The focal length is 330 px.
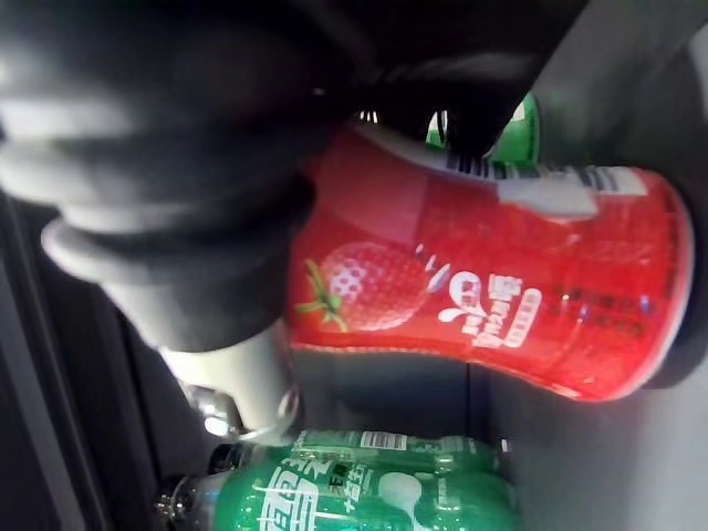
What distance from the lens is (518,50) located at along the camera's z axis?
0.061 m

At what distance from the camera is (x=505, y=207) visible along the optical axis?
0.075m

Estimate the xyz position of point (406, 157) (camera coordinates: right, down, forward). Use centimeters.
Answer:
(1.4, -2.8, 7.7)

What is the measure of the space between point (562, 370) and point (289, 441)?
70mm

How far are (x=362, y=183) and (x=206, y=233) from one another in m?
0.036

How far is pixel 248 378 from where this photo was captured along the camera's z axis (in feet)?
0.236

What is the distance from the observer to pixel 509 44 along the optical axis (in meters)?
0.060

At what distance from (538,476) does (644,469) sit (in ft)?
0.282

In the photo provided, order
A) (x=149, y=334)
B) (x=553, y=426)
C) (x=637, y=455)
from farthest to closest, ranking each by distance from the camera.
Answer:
(x=553, y=426)
(x=637, y=455)
(x=149, y=334)

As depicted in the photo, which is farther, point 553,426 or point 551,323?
point 553,426

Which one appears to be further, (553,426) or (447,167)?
(553,426)

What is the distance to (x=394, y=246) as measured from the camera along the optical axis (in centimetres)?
7.4

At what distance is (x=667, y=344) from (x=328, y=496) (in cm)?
17.4

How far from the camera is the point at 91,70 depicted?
0.123 feet

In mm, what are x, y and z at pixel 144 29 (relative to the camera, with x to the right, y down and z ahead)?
(-23, -28, 37)

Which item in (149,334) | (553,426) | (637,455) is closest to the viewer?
(149,334)

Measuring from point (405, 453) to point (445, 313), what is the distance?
7.20 inches

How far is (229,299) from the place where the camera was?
0.198 feet

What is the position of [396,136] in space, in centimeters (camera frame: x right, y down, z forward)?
(1.2, -3.4, 7.9)

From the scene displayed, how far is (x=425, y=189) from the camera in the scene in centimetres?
7.5

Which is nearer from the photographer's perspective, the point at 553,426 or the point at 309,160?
the point at 309,160

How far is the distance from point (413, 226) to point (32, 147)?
0.064m

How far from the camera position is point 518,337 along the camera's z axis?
0.078 m
